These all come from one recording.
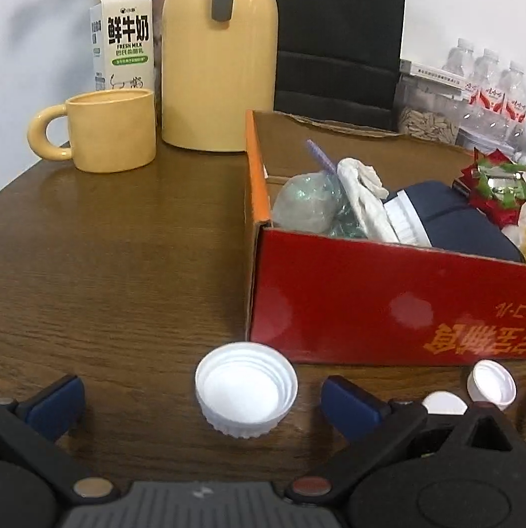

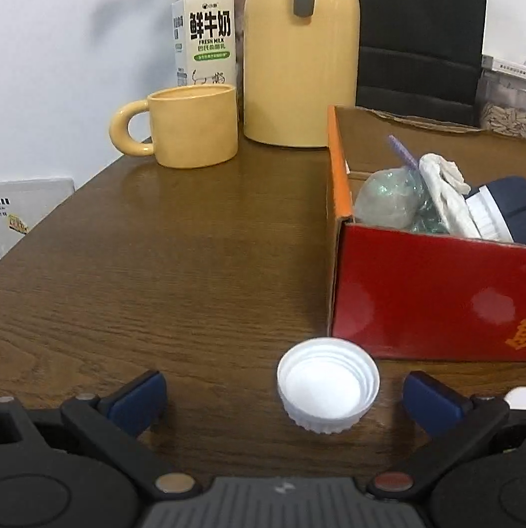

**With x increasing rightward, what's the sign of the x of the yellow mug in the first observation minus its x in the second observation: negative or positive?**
Negative

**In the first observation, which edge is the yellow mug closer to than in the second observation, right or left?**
Left

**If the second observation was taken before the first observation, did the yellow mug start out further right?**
Yes

